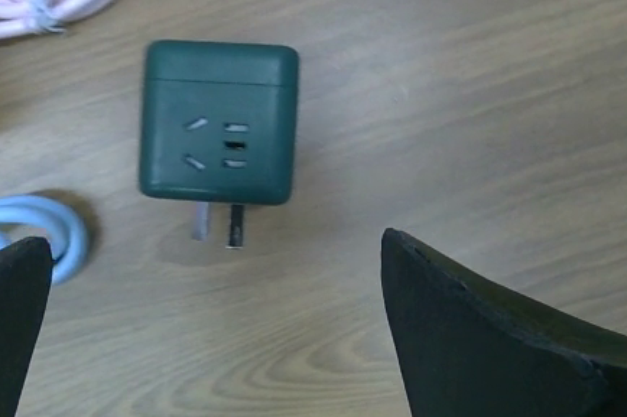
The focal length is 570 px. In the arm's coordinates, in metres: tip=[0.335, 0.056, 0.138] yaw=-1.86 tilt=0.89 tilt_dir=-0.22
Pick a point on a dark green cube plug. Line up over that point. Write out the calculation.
Dark green cube plug: at (218, 120)
Spot straight below the gripper: (241, 221)
Error right in the image ≈ -0.005 m
Error up in the image ≈ 0.040 m
Image right, in the arm's axes = (cos(yaw), sin(yaw)) = (cos(-1.86), sin(-1.86)) = (-0.285, -0.958)
Image up, in the arm's axes = (-sin(yaw), cos(yaw)) = (0.958, -0.285)
Move = error right * image right + error up * image up = -0.005 * (-0.285, -0.958) + 0.040 * (0.958, -0.285) = (0.040, -0.007) m
Goal = tip + move = (0.335, 0.056) + (0.040, -0.007) = (0.375, 0.049) m
Length of the move = sqrt(0.040^2 + (-0.007)^2) = 0.041 m
Lined up before the move (within 0.02 m)? 0.041 >= 0.02, so no
